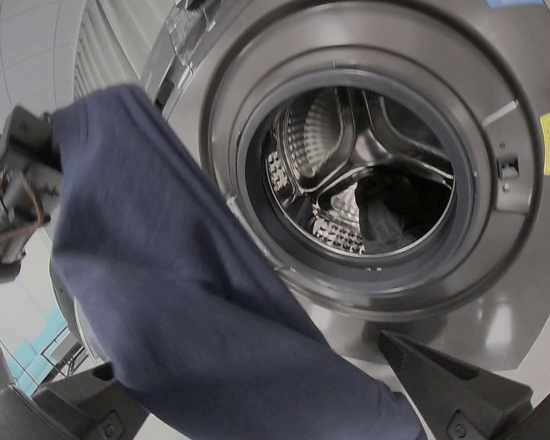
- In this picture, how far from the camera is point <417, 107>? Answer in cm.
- About 14.1 centimeters
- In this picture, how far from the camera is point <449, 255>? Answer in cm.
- About 19.0 centimeters
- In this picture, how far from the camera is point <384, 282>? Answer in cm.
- About 27.9 centimeters
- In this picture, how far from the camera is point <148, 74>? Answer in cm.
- About 27.6 centimeters
